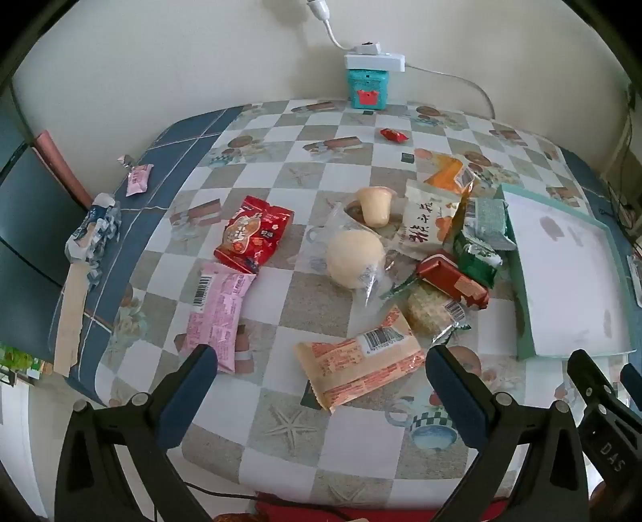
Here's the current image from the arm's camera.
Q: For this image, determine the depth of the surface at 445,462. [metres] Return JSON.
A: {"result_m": 0.149}
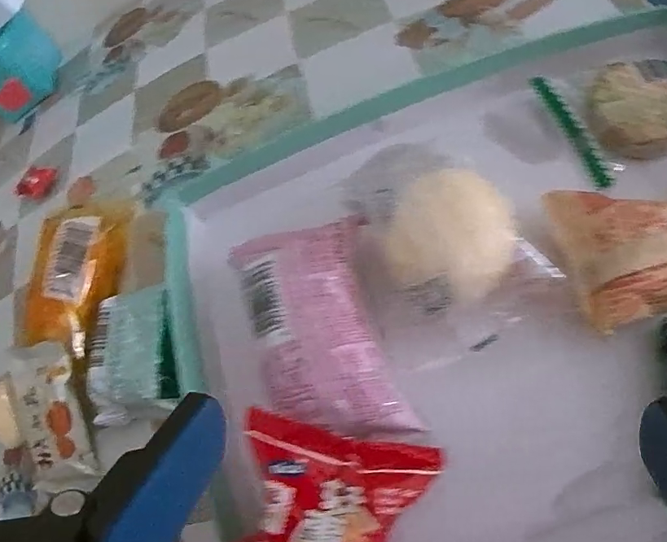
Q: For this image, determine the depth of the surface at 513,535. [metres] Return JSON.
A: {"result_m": 0.170}
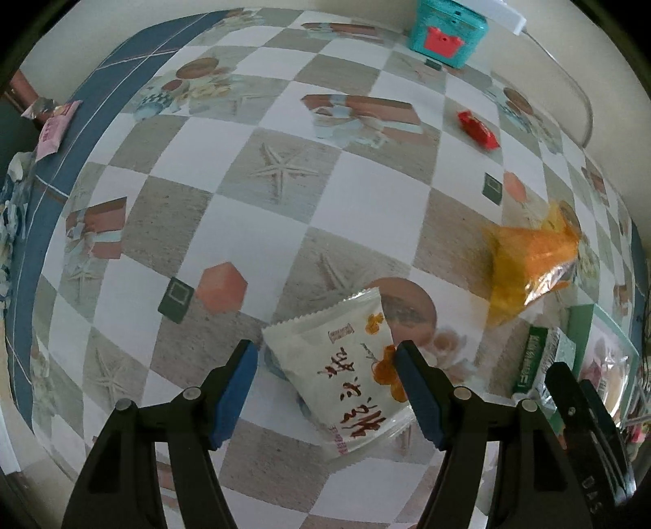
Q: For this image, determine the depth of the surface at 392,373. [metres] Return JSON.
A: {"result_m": 0.112}
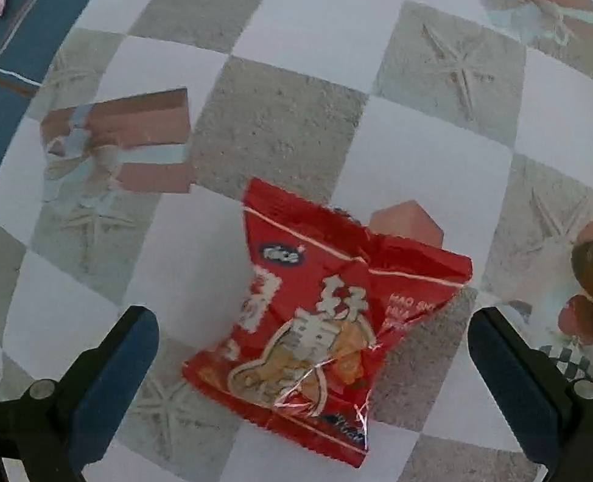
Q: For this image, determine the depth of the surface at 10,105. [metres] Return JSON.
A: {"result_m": 0.169}
